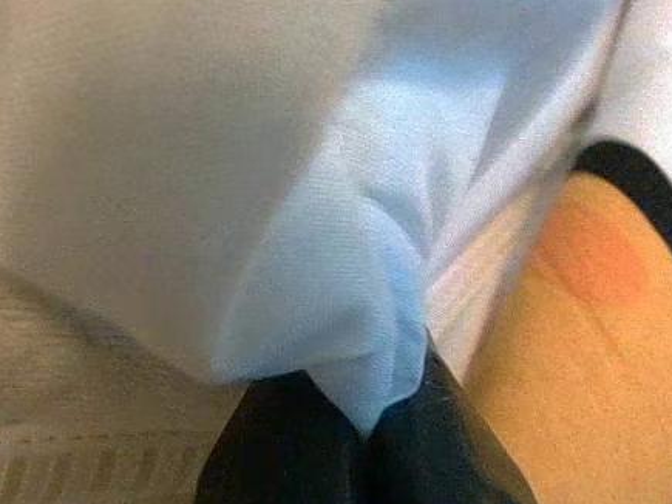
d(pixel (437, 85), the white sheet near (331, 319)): 0.029 meters
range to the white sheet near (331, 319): 0.064 meters
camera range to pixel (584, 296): 0.088 meters
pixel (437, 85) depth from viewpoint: 0.070 meters
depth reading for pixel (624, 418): 0.082 meters
